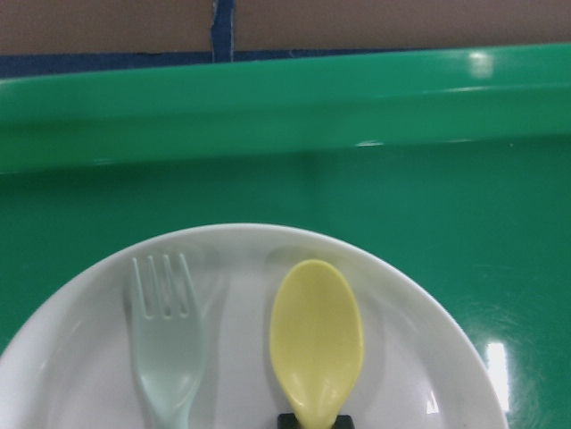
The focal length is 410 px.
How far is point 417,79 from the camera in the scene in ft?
0.419

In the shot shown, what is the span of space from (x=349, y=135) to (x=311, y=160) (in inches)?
0.68

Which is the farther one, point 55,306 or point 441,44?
point 441,44

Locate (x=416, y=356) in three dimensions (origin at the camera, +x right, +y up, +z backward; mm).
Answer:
(48, -51, -153)

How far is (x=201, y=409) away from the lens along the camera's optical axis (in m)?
0.154

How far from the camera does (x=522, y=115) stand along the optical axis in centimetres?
14.7

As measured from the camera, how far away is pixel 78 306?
14.4 centimetres

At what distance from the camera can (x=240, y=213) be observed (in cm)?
15.8

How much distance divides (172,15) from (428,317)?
145 mm

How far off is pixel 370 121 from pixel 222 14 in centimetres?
7.1

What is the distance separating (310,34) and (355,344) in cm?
11.7

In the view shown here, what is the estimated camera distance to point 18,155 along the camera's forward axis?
0.145 meters

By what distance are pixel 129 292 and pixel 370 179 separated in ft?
0.322

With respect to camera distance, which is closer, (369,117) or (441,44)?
(369,117)

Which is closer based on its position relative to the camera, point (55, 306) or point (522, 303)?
point (55, 306)

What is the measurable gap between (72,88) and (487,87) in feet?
0.416

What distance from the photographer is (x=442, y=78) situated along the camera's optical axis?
12.8 cm

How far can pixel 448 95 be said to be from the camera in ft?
0.425

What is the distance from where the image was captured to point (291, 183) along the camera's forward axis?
0.521 feet

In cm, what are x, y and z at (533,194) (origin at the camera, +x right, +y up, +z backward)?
(9.7, 0.9, -16.2)

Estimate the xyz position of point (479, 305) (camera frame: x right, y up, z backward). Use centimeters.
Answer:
(7.6, -3.4, -16.2)
